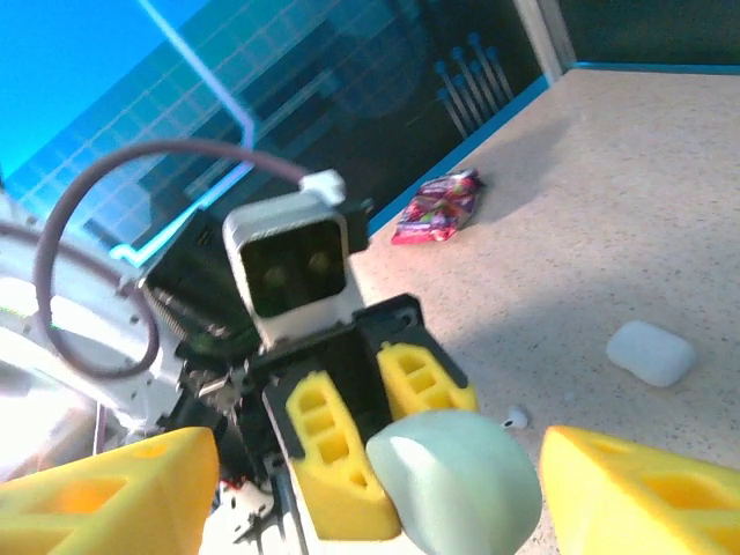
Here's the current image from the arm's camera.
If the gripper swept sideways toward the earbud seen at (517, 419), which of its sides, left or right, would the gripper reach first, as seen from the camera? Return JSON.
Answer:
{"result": "left"}
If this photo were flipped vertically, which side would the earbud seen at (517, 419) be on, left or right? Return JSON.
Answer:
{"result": "right"}
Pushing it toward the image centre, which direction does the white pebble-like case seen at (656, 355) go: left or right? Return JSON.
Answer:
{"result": "left"}
